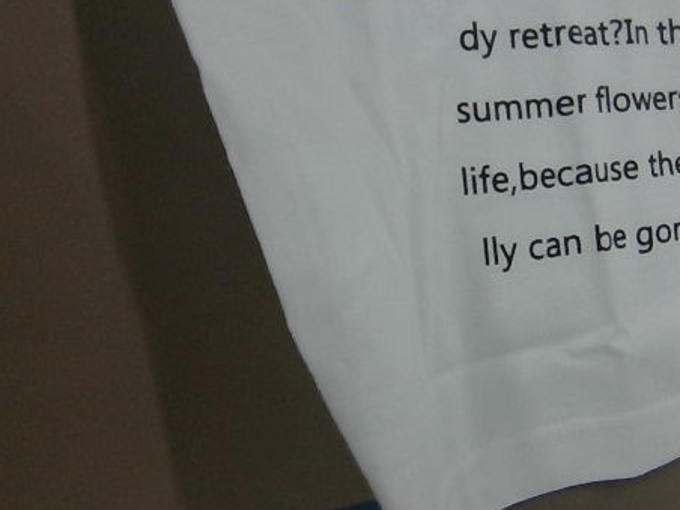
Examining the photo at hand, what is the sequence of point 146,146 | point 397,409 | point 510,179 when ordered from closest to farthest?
point 397,409 < point 146,146 < point 510,179

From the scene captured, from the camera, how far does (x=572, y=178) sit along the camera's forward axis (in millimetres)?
224

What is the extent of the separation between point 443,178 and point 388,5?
5.5 cm

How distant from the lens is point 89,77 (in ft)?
0.637

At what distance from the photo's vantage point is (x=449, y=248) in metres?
0.215

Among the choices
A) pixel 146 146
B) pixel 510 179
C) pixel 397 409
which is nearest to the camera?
pixel 397 409

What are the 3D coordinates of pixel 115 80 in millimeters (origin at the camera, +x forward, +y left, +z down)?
(196, 62, -48)

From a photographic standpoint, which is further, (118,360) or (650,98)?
(650,98)

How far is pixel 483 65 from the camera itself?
216mm

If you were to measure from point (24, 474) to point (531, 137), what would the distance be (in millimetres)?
176

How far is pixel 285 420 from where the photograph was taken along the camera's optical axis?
8.18 inches

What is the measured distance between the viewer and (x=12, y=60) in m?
0.190

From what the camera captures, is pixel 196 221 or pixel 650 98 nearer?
pixel 196 221

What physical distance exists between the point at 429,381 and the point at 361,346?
0.134 feet

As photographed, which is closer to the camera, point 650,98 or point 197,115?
point 197,115

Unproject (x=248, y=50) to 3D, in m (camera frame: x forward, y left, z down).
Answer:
(0.194, 0.025, -0.057)

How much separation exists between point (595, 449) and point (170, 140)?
166 millimetres

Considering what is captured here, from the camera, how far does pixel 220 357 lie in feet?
0.667

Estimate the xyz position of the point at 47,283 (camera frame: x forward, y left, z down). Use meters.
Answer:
(0.193, 0.078, 0.008)

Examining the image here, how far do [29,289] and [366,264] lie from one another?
0.295 feet

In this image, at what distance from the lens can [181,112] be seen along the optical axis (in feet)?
0.656

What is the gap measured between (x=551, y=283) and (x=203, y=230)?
0.110 metres

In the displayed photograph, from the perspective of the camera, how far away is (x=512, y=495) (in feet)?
0.731
